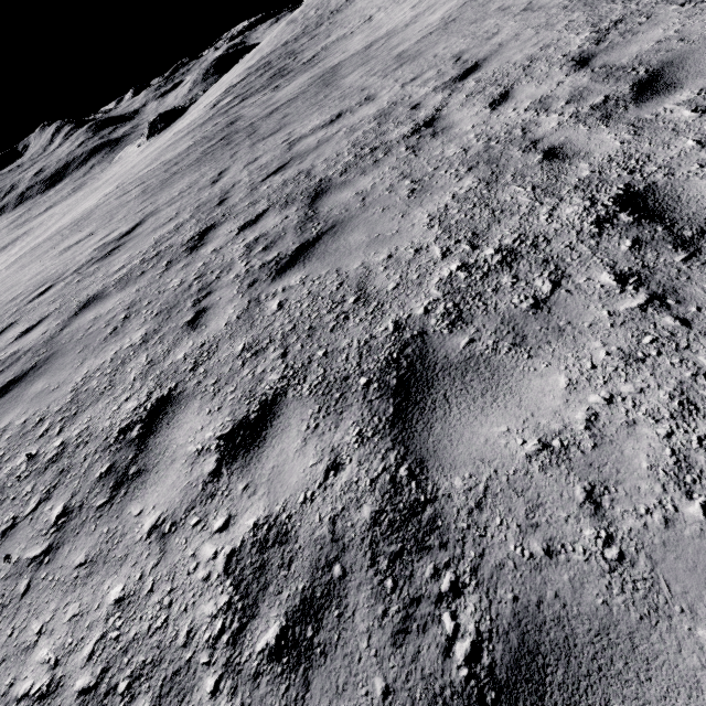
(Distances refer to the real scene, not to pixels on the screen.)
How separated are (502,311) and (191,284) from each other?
12.9 feet

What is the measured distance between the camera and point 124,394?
11.0 ft

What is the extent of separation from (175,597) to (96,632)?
47cm

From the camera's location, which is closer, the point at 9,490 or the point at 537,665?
the point at 537,665

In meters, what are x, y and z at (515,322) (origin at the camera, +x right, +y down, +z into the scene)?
(1.05, -0.20, 2.27)

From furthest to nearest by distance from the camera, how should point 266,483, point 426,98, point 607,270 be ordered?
point 426,98
point 607,270
point 266,483

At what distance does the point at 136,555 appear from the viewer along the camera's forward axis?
207 centimetres

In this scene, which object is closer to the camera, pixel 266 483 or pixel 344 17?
pixel 266 483

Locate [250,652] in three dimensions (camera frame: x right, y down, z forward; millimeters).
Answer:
(-441, 1293, 1524)

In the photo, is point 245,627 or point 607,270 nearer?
point 245,627

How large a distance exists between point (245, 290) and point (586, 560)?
3656 mm

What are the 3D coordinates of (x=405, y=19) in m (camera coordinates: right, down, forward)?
(2.44, -15.54, 16.44)

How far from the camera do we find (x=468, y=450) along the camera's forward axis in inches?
70.9

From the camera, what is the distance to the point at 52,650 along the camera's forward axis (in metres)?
1.85

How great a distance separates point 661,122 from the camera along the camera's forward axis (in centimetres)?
321

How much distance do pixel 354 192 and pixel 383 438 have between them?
3876 millimetres

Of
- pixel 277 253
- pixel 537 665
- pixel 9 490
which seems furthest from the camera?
pixel 277 253

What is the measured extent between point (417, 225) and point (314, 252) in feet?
3.84

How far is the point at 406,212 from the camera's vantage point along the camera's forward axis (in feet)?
12.7

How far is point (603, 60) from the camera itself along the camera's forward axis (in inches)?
183

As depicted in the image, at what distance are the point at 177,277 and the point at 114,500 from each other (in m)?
3.42

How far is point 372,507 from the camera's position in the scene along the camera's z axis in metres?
1.77

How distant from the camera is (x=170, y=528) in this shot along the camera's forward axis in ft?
6.95
